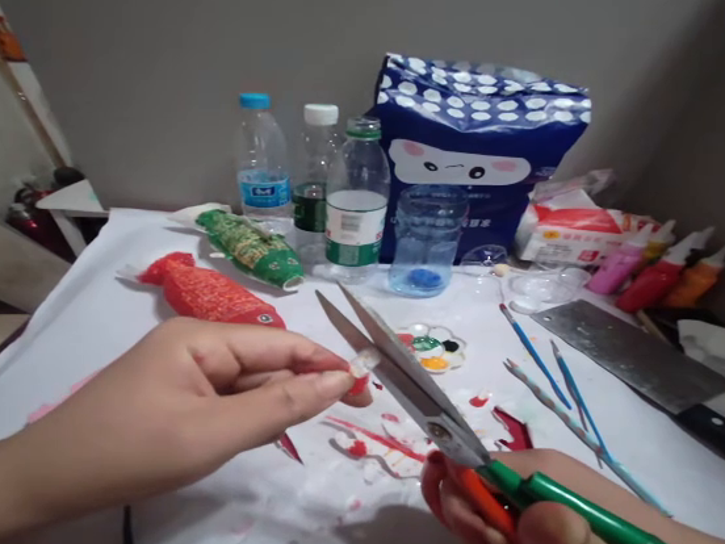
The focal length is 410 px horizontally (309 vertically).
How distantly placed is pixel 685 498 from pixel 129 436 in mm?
361

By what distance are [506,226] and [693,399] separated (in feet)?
0.984

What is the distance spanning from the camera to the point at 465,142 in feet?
1.338

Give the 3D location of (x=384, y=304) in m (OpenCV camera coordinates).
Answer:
(0.024, 0.050, 0.464)

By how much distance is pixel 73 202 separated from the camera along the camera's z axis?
1633 millimetres

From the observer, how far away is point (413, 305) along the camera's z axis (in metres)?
0.461

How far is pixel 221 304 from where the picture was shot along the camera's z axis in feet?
1.147

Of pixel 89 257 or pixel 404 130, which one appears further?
pixel 89 257

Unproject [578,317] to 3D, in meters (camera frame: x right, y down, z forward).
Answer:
(0.239, 0.068, 0.456)

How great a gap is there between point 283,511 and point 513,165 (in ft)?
1.461

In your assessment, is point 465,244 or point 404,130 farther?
point 465,244

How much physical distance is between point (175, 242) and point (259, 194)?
0.145 m

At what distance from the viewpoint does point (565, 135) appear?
1.352 ft

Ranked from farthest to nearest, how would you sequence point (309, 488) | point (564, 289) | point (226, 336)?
point (564, 289)
point (309, 488)
point (226, 336)

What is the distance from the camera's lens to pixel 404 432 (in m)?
0.307

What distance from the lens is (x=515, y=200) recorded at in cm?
50.7

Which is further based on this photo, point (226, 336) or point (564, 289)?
point (564, 289)

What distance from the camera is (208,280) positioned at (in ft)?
1.253

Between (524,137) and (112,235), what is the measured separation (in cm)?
54.6

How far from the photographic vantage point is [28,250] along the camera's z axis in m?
1.728

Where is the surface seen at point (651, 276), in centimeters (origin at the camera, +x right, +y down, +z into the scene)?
(31.2, 0.8, 45.1)

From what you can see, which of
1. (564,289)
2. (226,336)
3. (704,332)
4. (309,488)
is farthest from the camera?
(564,289)

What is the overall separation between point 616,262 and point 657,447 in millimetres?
268
